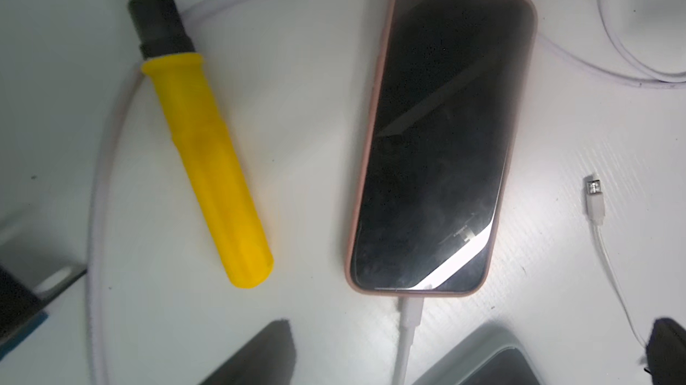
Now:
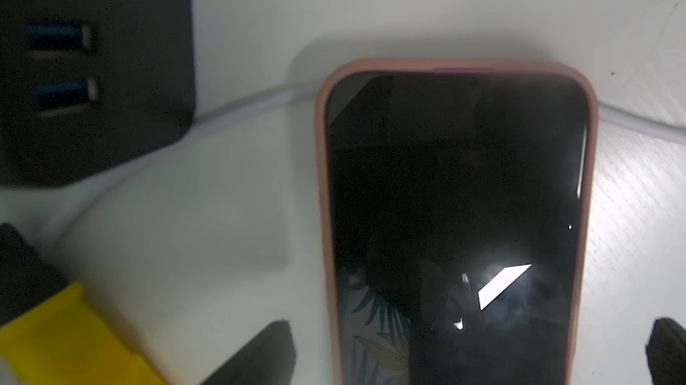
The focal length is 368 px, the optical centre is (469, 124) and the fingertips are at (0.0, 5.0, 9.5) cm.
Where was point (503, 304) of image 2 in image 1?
[472, 129]
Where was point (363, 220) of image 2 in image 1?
[405, 55]
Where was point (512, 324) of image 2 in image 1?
[476, 145]
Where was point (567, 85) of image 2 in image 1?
[525, 5]
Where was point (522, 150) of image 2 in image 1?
[498, 36]
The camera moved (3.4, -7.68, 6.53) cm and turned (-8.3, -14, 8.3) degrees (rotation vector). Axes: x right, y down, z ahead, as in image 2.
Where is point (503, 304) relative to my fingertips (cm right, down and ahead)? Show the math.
In image 1: (472, 129)
Lens distortion: small
Without the rotation = (472, 129) rotated by (8.3, 14, -8.3) degrees = (561, 67)
Parallax in y = 67 - 304 = -237 px
Pixels from centre = 67 - 124 = -57 px
Depth = (focal length * move down - pixels from centre * move ahead) / parallax = (368 * (-7.68) - (-57) * 6.53) / (-237) = (-2826.24 - (-372.21)) / (-237) = -2454.03 / (-237) = 10.4 cm
Right of the camera ≈ 1.0 cm
Down from the camera ≈ 4.8 cm
From the fingertips = (right, down, depth) - fingertips = (1.0, 4.8, 10.4) - (0.0, 5.0, 9.5) = (1.0, -0.2, 0.9) cm
If I closed now, would that point be between the fingertips? maybe
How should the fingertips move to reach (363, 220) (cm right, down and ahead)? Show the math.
In image 1: (405, 55)
Lens distortion: small
Without the rotation = (405, 55) rotated by (8.3, 14, -8.3) degrees = (481, 3)
Parallax in y = 3 - 220 = -217 px
Pixels from centre = 3 - 124 = -121 px
Depth = (focal length * move down - pixels from centre * move ahead) / parallax = (368 * (-7.68) - (-121) * 6.53) / (-217) = (-2826.24 - (-790.13)) / (-217) = -2036.11 / (-217) = 9.4 cm
Right of the camera ≈ -2.7 cm
Down from the camera ≈ 2.3 cm
From the fingertips = (right, down, depth) - fingertips = (-2.7, 2.3, 9.4) - (0.0, 5.0, 9.5) = (-2.7, -2.7, -0.1) cm
If I closed now, would that point be between the fingertips? no
